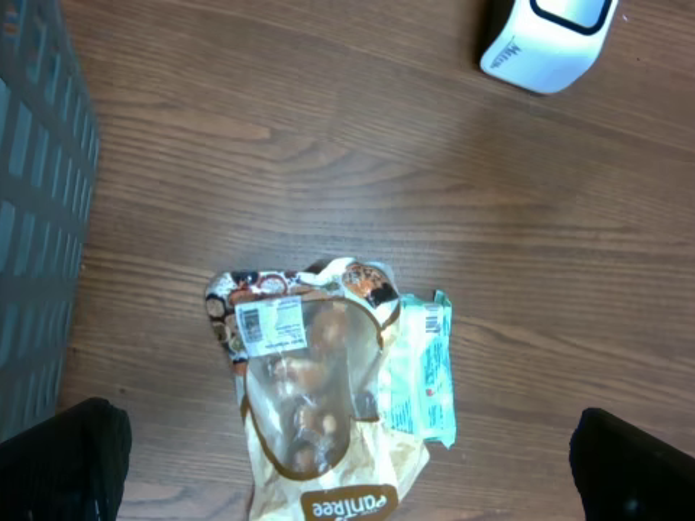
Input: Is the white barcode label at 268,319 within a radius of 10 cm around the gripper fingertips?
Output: No.
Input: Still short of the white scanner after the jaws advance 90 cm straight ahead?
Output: No.
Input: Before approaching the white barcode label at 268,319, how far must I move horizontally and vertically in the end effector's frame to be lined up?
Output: Left: 5.7 cm, then down: 11.5 cm.
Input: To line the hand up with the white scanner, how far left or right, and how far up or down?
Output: Right: 16.4 cm, then up: 6.1 cm.
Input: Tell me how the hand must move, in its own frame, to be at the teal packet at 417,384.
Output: Right: 5.6 cm, then down: 18.0 cm, then forward: 22.3 cm.
